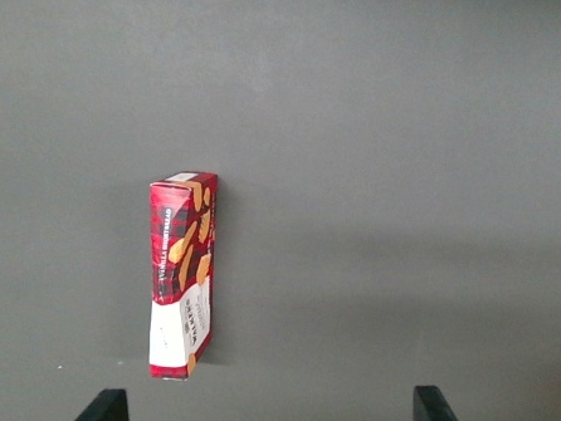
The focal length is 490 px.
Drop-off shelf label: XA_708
[request] Give me the depth of the surface at (32, 304). A rough figure will do. Write numbers in words.
[reply] twenty-three inches
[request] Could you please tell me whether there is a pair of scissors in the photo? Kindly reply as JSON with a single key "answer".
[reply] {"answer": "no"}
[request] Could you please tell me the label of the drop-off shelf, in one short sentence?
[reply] The drop-off shelf label is XA_708.
[request] is the camera less than 12 inches away from the surface at (257, 290)
(yes/no)
[reply] no
[request] How far into the scene is the red-and-white biscuit box at (183, 274), counting from the camera? A rough figure will do. Write numbers in words.
[reply] nineteen inches
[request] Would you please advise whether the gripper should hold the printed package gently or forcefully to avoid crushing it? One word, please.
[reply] Gently
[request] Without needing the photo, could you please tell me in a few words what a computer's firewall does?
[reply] Filters network traffic
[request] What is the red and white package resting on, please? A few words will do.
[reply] A plain grey surface
